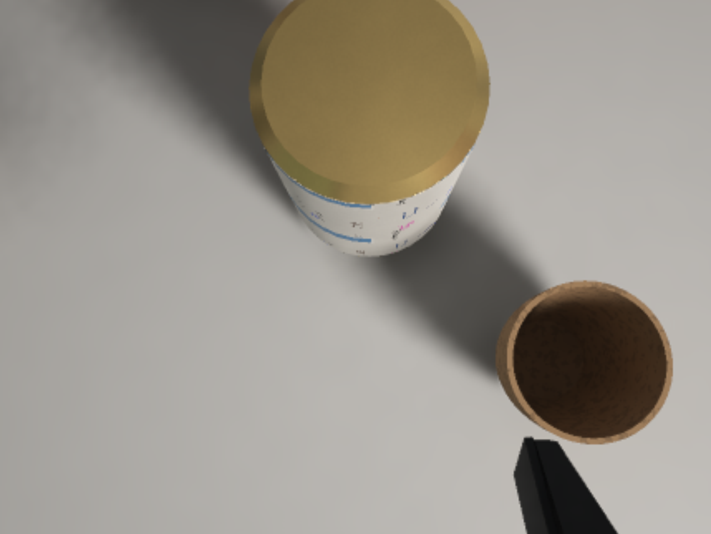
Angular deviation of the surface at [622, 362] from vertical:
8°
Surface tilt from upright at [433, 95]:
90°
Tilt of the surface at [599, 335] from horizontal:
78°
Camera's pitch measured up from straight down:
6°
